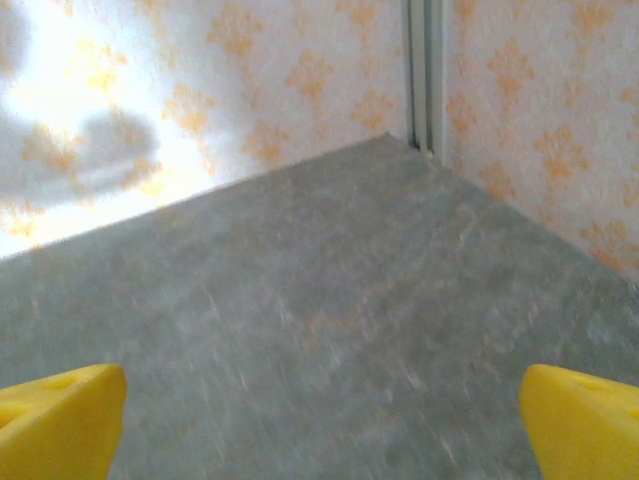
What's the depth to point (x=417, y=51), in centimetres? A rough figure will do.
46
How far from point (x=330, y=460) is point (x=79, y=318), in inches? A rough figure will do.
10
